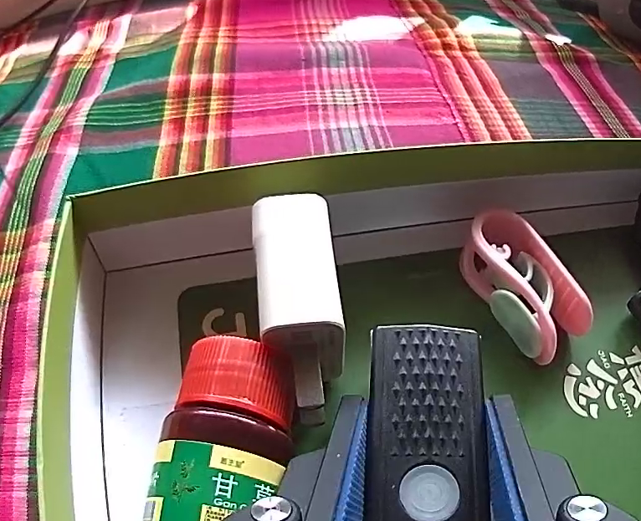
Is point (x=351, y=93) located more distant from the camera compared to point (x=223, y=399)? Yep
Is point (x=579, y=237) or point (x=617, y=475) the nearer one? Point (x=617, y=475)
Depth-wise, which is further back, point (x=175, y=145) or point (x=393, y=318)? Point (x=175, y=145)
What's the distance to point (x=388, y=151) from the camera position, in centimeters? ~14.7 cm
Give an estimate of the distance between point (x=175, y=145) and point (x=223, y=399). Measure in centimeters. ~12.7 cm
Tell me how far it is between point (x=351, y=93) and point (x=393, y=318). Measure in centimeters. ~11.9 cm
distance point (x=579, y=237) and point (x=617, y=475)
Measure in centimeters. ~9.0 cm
